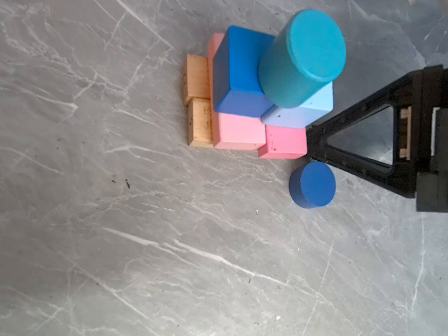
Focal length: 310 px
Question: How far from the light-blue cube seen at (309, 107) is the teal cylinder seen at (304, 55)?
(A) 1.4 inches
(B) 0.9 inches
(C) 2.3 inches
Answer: (A)

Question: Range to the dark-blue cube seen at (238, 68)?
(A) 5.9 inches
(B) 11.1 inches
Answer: (A)

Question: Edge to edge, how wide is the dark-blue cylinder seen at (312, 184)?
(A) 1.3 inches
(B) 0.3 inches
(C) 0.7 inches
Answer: (A)

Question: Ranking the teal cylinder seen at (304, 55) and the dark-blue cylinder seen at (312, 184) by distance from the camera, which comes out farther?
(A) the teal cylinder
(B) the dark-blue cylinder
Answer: (B)

